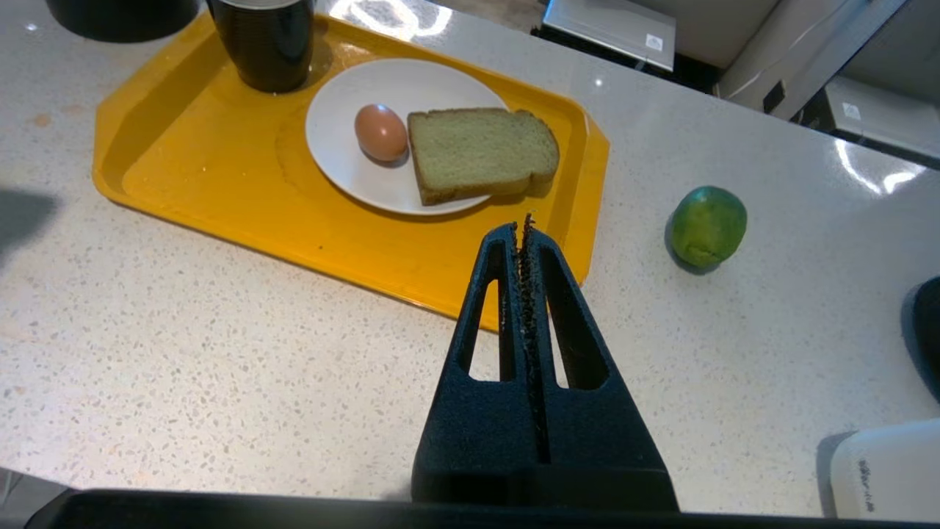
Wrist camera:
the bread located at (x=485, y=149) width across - 13 cm
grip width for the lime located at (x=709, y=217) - 6 cm
